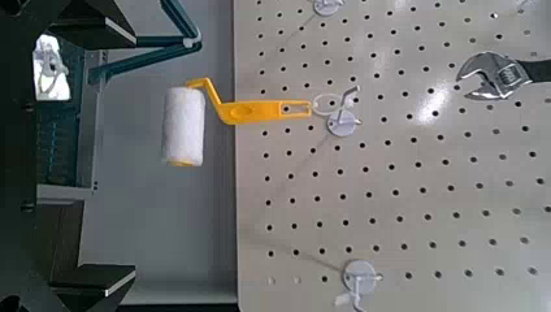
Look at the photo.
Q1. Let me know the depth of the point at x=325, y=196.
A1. 32.4 centimetres

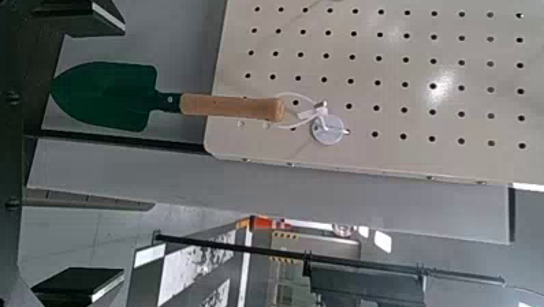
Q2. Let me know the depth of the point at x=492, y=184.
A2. 30.4 centimetres

